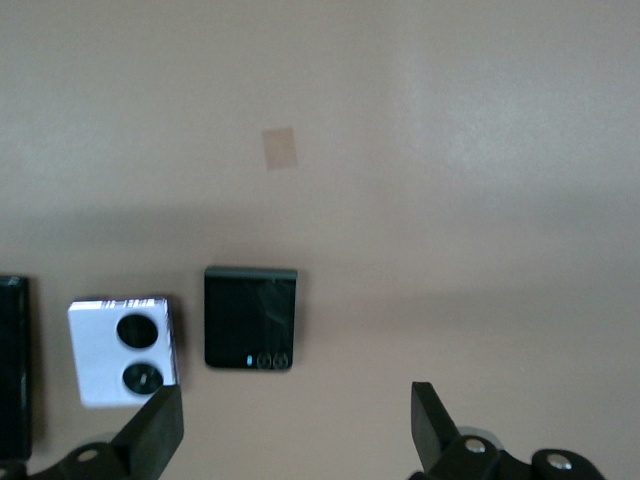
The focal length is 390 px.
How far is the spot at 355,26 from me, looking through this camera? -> That's 28.3 cm.
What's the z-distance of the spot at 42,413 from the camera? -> Depth: 32.3 cm.
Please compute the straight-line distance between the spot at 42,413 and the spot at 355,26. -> Roughly 40.0 cm in a straight line.
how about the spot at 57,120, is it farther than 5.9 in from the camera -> Yes
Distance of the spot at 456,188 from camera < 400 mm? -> Yes
